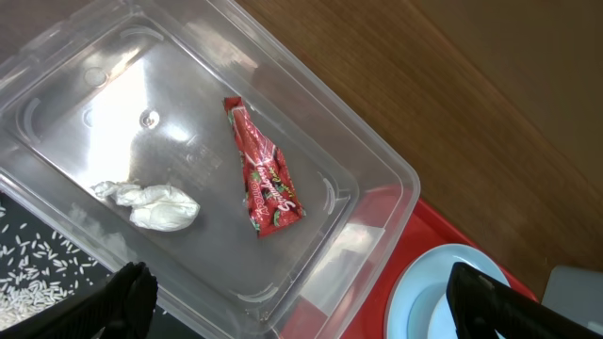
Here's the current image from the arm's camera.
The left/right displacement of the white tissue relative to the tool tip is 111mm to the left.
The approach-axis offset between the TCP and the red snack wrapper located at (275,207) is 180mm.
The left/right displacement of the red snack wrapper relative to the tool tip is 26mm to the left.
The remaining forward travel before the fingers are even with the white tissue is 137mm.
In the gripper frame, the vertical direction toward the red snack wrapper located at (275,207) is down.
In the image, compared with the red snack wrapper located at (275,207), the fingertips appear lower.
